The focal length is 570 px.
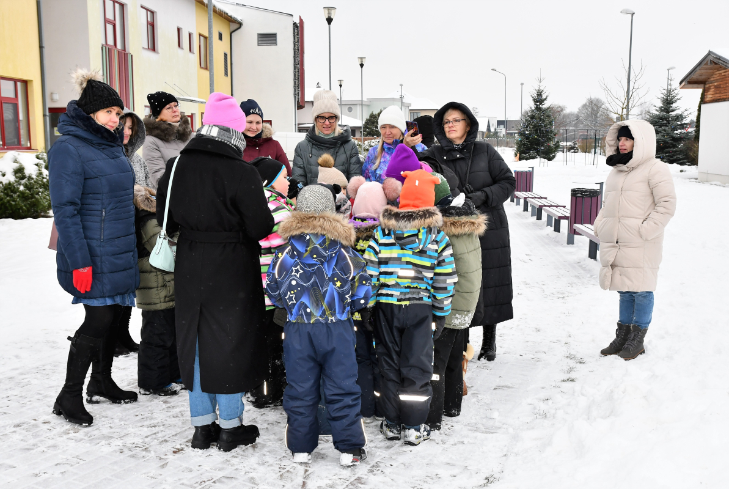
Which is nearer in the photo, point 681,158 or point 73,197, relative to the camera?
point 73,197

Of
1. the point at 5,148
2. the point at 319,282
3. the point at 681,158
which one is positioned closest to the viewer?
the point at 319,282

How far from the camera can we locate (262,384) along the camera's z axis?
4156mm

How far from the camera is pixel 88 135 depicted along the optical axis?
3818 millimetres

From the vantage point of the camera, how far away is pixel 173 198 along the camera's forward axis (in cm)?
339

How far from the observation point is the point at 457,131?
472 cm

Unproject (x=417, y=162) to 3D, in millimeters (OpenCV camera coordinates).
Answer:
(345, -536, 3756)

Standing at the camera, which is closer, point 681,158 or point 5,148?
point 5,148

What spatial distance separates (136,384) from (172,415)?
75cm

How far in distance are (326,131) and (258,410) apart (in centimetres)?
257

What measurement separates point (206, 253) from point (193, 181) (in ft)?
1.39

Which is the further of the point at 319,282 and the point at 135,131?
the point at 135,131

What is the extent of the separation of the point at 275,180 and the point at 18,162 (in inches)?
392

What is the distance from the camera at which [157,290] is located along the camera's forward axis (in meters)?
4.32

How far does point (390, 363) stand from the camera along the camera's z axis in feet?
11.9

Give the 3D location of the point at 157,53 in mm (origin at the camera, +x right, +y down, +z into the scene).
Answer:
(-7437, -6876, 20594)

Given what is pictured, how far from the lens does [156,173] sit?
521 cm

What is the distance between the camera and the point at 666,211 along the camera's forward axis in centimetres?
466

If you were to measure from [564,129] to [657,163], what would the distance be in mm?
31700

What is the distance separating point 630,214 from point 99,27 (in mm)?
15963

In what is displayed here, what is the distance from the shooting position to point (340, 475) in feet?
10.7

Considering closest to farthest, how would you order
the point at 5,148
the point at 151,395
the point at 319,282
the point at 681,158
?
the point at 319,282, the point at 151,395, the point at 5,148, the point at 681,158

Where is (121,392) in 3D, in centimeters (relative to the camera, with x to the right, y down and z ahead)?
(-181, 110, 425)
